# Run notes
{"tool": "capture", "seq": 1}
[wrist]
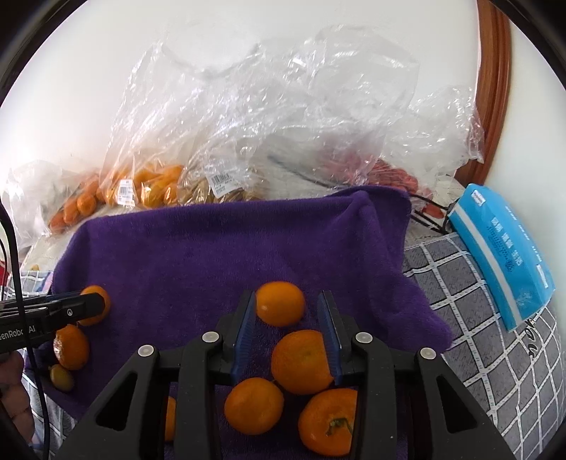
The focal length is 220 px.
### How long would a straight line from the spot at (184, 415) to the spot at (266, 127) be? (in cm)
21.8

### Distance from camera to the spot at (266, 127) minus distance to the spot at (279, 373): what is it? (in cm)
8.7

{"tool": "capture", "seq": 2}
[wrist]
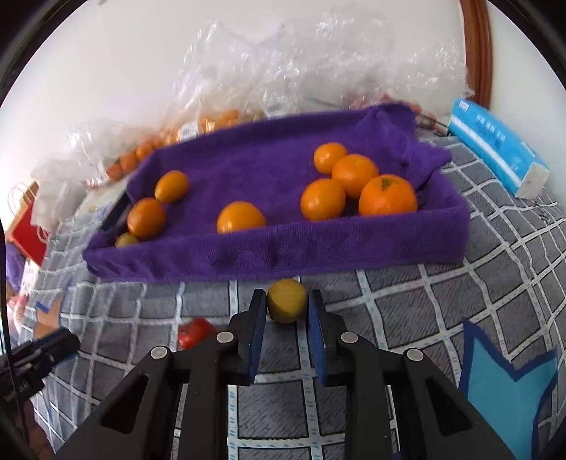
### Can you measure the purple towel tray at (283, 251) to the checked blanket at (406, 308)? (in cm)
8.1

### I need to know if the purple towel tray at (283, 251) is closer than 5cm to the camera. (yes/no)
No.

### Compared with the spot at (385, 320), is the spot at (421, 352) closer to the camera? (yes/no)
Yes.

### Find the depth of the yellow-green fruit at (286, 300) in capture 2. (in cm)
11.0

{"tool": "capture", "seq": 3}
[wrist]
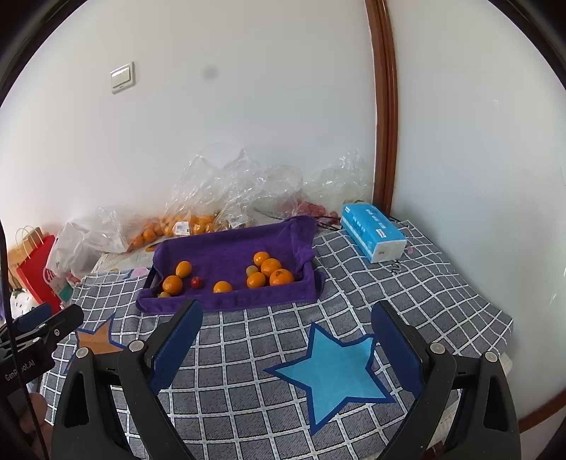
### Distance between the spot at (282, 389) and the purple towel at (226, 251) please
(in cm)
33.4

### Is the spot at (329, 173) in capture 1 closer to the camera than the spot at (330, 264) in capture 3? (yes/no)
Yes.

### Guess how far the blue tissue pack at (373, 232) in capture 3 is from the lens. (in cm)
41.1

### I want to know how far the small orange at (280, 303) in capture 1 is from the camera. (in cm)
13.2

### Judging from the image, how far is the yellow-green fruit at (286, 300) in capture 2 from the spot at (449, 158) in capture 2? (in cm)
16.5

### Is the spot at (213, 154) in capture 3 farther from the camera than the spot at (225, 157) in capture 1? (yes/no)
Yes.

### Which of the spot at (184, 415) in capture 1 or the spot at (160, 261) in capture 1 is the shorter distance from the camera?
spot at (184, 415) in capture 1

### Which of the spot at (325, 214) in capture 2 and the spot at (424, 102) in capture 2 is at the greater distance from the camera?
spot at (424, 102) in capture 2

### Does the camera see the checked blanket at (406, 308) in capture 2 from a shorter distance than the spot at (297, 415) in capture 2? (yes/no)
No.

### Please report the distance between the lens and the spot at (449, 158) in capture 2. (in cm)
13.0

